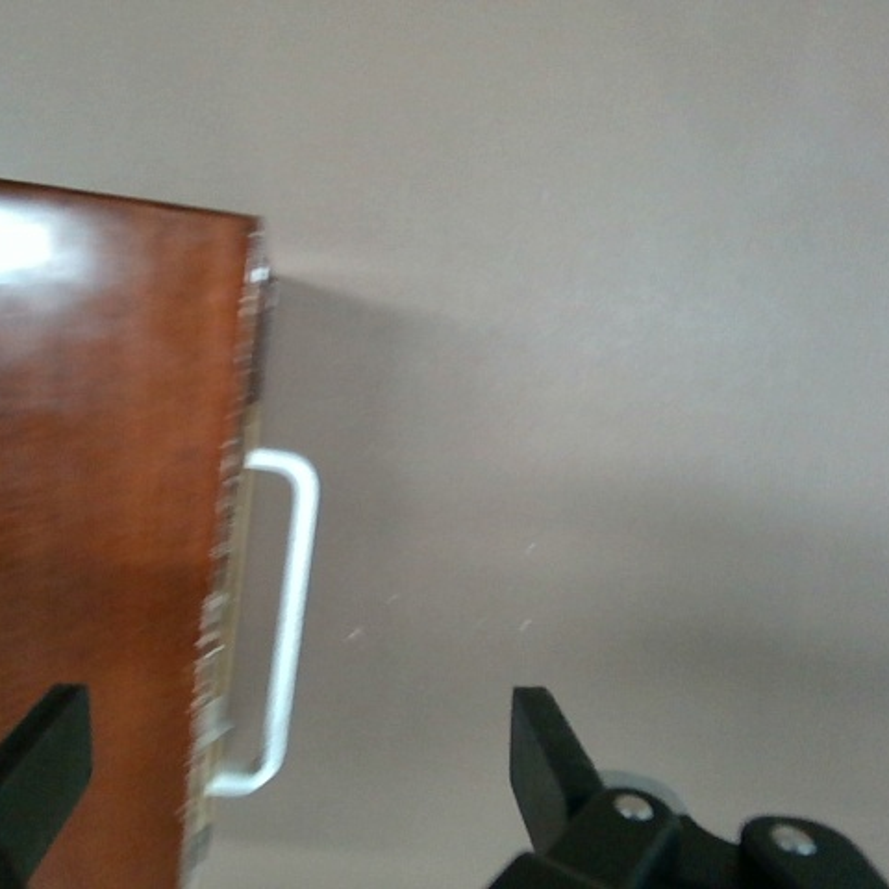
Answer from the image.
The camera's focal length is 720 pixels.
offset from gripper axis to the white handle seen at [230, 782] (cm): 7.2 to the left and 20.5 down
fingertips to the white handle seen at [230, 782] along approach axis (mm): 333
